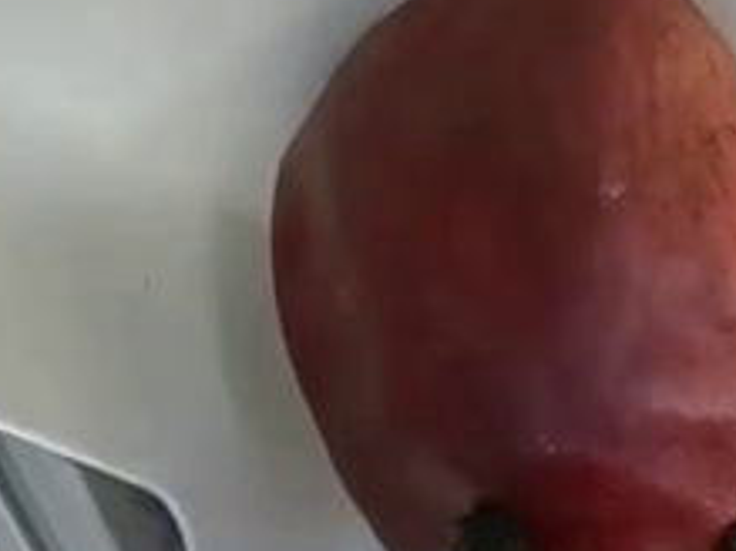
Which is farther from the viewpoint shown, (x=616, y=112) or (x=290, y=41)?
(x=290, y=41)

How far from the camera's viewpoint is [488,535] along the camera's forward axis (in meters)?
0.095

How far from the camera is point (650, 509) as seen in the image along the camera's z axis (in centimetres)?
9.7

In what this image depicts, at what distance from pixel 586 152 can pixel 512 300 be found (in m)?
0.015

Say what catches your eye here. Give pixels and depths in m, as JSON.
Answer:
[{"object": "red apple", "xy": [562, 260], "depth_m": 0.098}]

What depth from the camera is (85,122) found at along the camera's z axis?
0.129 metres

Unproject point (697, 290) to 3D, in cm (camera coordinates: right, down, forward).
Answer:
(3.1, 0.1, 9.9)

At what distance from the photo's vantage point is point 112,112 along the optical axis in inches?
5.08

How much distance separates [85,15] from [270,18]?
19mm

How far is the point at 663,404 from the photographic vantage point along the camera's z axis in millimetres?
97

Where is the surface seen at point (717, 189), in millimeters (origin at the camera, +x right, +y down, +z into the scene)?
(33, -8, 101)

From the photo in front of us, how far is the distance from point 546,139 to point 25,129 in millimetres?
59

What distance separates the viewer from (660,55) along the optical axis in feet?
0.334

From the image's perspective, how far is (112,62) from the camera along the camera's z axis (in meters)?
0.125

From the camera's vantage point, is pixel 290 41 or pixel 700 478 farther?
pixel 290 41

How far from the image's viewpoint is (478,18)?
10.7cm
